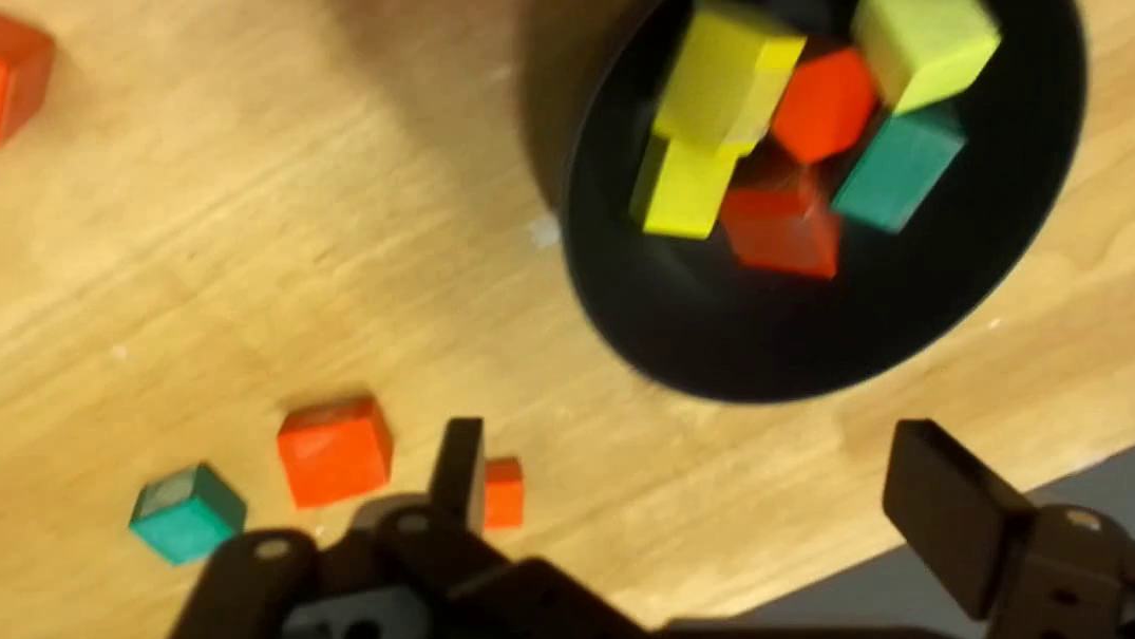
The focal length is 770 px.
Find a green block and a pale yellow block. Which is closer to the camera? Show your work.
Green block: pixel (900, 170), depth ≈ 26.9 cm
Pale yellow block: pixel (921, 52), depth ≈ 23.2 cm
Depths: 23.2 < 26.9
Closer: pale yellow block
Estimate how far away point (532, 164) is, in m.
0.29
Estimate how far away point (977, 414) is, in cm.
41.7
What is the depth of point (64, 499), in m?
0.34
